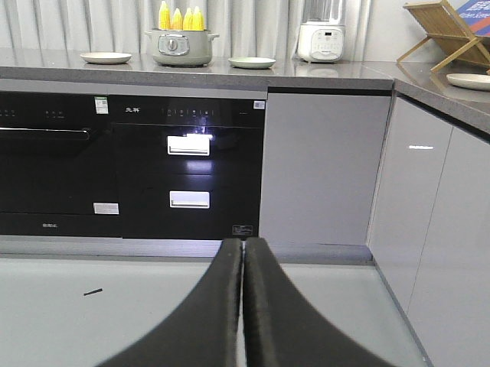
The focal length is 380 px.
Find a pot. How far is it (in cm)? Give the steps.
Position in the image: (174, 47)
Edges: (150, 47), (211, 48)
Size in the image = sqrt((211 - 150)^2 + (48 - 47)^2) = 61 px
Actual size: about 23.5 cm
Depth = focal length * actual size / size in the image = 380 * 23.5 / 61 = 146.4 cm
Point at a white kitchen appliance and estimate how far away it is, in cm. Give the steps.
Position in the image: (322, 30)
Edges: (299, 31), (344, 31)
Size in the image = 344 - 299 = 45 px
Actual size: about 20.5 cm
Depth = focal length * actual size / size in the image = 380 * 20.5 / 45 = 173.1 cm
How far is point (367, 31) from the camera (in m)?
1.913
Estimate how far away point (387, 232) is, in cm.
143.5
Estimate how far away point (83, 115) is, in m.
1.449
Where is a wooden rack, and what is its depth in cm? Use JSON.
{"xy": [441, 22], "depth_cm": 158.2}
